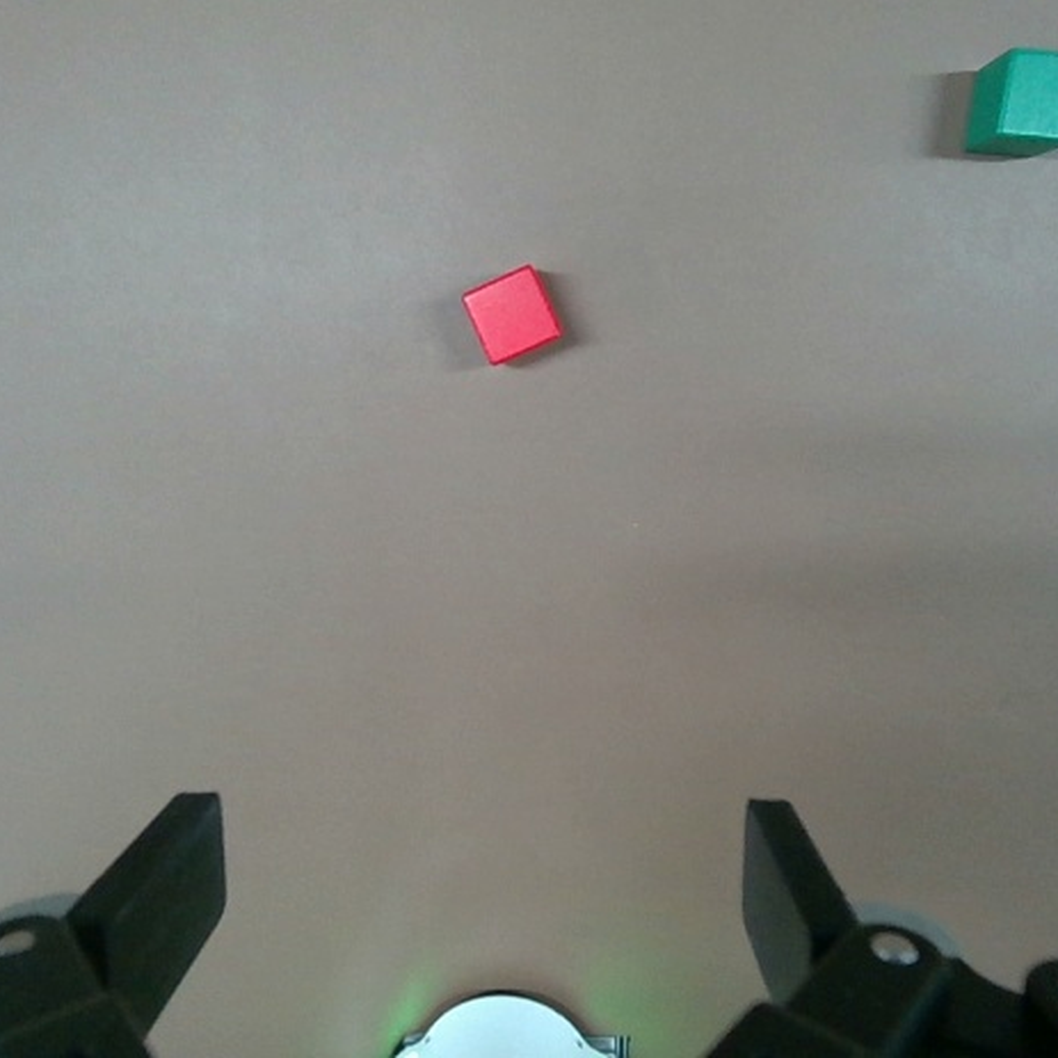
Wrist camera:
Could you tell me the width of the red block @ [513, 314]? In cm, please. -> Roughly 4.9cm.
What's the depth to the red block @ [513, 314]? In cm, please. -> It's roughly 55.9cm from the lens.
